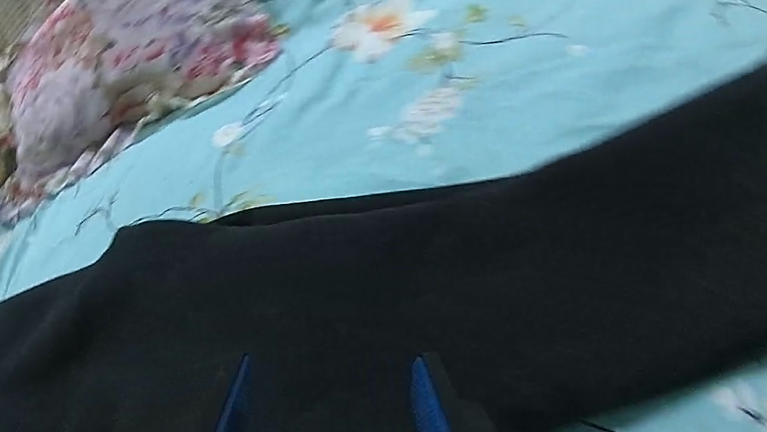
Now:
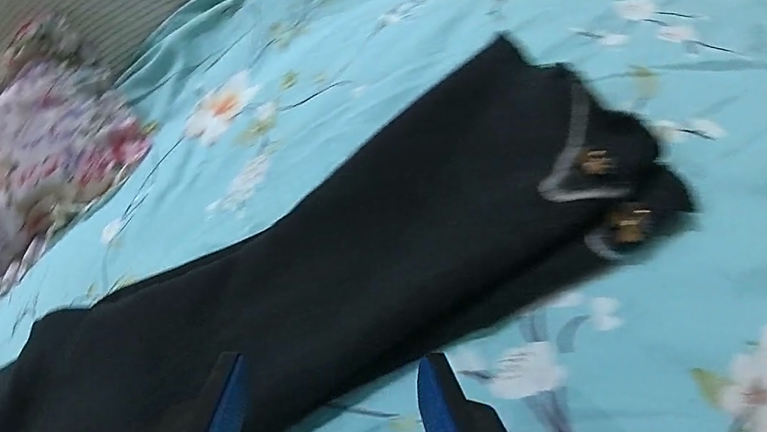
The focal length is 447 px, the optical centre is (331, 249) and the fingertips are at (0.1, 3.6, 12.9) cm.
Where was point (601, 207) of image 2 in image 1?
out of view
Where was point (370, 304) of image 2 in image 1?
[668, 310]
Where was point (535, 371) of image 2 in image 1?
out of view
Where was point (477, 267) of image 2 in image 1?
out of view
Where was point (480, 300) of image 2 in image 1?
out of view
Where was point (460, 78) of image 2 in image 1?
[747, 81]
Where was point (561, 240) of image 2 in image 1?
out of view
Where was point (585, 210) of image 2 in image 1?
out of view
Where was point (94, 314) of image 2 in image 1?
[216, 236]
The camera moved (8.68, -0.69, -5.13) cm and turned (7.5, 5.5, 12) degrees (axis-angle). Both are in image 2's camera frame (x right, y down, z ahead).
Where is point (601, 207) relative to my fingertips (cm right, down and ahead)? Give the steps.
Match in image 1: out of view, so can't triangulate
Depth by eye: about 13.6 cm
Right of the camera: about 9.5 cm
Down from the camera: about -1.5 cm
From the fingertips = (right, down, depth) - fingertips = (9.5, -1.5, 13.6) - (0.1, 3.6, 12.9) = (9.4, -5.1, 0.7) cm
Between the fingers? no
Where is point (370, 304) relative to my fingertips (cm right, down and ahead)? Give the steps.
Match in image 1: (668, 310)
Lens distortion: too large to triangulate
Depth by eye: about 17.1 cm
Right of the camera = (x - centre x) * depth / focal length = (370 - 331) * 17.1 / 447 = 1.5 cm
Down from the camera = (y - centre y) * depth / focal length = (304 - 249) * 17.1 / 447 = 2.1 cm
From the fingertips = (right, down, depth) - fingertips = (1.5, 2.1, 17.1) - (0.1, 3.6, 12.9) = (1.4, -1.5, 4.2) cm
Between the fingers? no
